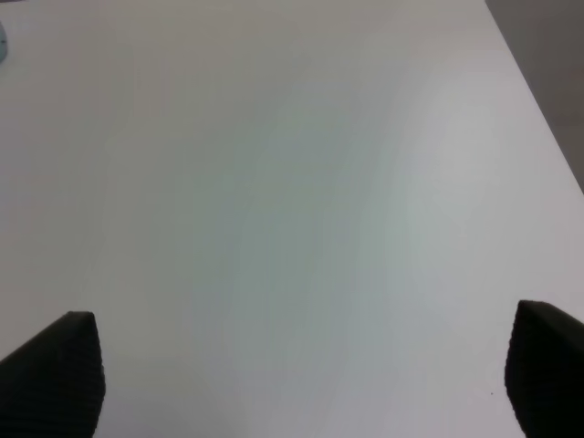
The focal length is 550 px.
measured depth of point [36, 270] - 15.8 in
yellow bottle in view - N
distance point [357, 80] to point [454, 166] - 5.1 in
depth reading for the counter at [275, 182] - 17.9 in
